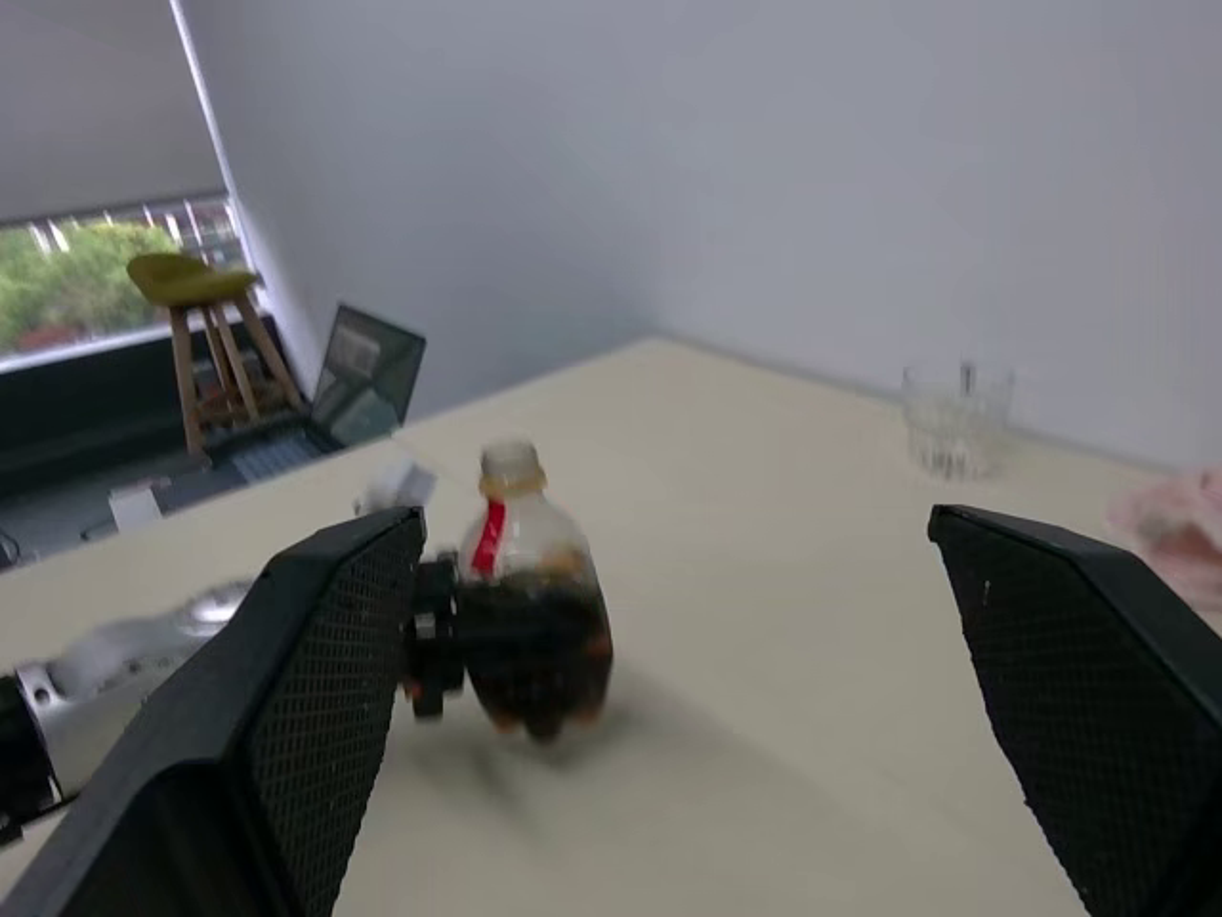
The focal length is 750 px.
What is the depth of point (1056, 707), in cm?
7.5
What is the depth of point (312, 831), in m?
0.067
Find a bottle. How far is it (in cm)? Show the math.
Position in the image: (527, 574)
Opposite edges: (512, 441), (550, 740)
Size in the image = √((550 − 512)² + (740 − 441)²) = 301 px
Real size ≈ 14.1 cm
Depth = focal length × real size / size in the image = 750 × 14.1 / 301 = 35.1 cm
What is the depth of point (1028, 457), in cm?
62.1
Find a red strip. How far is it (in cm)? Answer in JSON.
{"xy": [493, 526], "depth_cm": 32.7}
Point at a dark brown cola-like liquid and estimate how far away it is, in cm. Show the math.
Position in the image: (541, 663)
Opposite edges: (466, 667), (610, 645)
Size in the image = √((610 − 466)² + (667 − 645)²) = 146 px
Real size ≈ 6.6 cm
Depth = focal length × real size / size in the image = 750 × 6.6 / 146 = 33.9 cm
